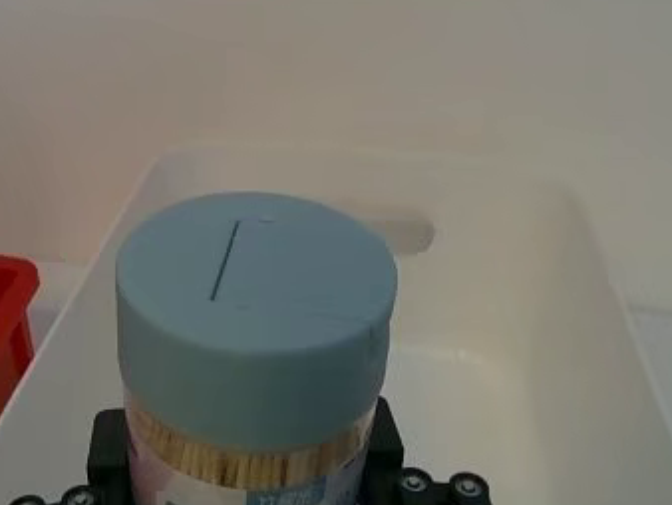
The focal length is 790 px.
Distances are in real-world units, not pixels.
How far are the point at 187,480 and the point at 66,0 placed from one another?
32.9 cm

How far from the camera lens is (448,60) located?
1.287 ft

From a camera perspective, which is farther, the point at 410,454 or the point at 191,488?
the point at 410,454

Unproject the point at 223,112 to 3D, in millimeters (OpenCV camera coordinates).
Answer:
(-61, -76, 417)

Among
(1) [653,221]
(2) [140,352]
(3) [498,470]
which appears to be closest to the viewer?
(2) [140,352]

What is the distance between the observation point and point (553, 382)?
35.3 centimetres

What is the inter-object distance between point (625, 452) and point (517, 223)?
132mm

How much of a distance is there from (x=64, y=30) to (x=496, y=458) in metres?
0.300

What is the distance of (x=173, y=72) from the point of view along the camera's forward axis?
405 millimetres

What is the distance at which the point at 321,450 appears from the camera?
0.125 meters

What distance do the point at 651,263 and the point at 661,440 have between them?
0.231 meters

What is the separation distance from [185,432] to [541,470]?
0.265m

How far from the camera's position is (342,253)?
0.132 meters

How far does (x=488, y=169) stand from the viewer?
370mm

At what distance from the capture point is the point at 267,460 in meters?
0.121

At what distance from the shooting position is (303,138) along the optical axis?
0.423m

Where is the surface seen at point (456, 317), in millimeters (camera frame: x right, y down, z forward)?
(59, 32, 410)

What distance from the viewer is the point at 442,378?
1.335 feet

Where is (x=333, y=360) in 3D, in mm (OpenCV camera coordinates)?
(-1, 15, 114)

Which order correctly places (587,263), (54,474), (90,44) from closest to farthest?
1. (54,474)
2. (587,263)
3. (90,44)

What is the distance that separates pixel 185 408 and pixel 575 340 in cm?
24.2

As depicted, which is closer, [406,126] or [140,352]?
[140,352]
